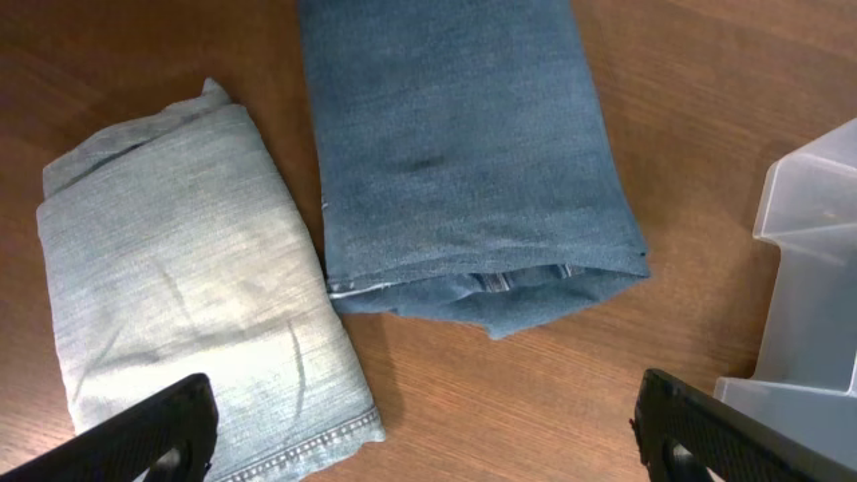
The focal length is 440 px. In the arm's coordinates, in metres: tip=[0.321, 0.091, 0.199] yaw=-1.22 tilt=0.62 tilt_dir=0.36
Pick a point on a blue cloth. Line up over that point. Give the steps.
Blue cloth: at (484, 233)
Going straight down, the gripper lands at: (429, 339)
Offset right in the picture ≈ 0.032 m
Offset up in the picture ≈ 0.063 m
Picture right, in the arm's axes = (cos(yaw), sin(yaw)) = (cos(-1.22), sin(-1.22)) = (0.344, -0.939)
Picture up, in the arm's axes = (-sin(yaw), cos(yaw)) = (0.939, 0.344)
Move = offset right × picture right + offset up × picture up = 0.032 × (0.344, -0.939) + 0.063 × (0.939, 0.344) = (0.070, -0.008) m
Target = tip + move = (0.321, 0.091) + (0.070, -0.008) = (0.391, 0.083) m
Length of the move = √(0.070² + (-0.008)²) = 0.070 m
Lined up to begin with (within 0.02 m)? 0.070 ≥ 0.02, so no
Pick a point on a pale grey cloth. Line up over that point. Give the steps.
Pale grey cloth: at (185, 283)
Going straight down, the gripper lands at: (429, 339)
Offset right in the picture ≈ -0.149 m
Offset up in the picture ≈ 0.033 m
Picture right, in the arm's axes = (cos(yaw), sin(yaw)) = (cos(-1.22), sin(-1.22)) = (0.344, -0.939)
Picture up, in the arm's axes = (-sin(yaw), cos(yaw)) = (0.939, 0.344)
Move = offset right × picture right + offset up × picture up = -0.149 × (0.344, -0.939) + 0.033 × (0.939, 0.344) = (-0.020, 0.151) m
Target = tip + move = (0.321, 0.091) + (-0.020, 0.151) = (0.301, 0.242) m
Length of the move = √((-0.020)² + 0.151²) = 0.152 m
Lined up to begin with (within 0.02 m)? 0.152 ≥ 0.02, so no
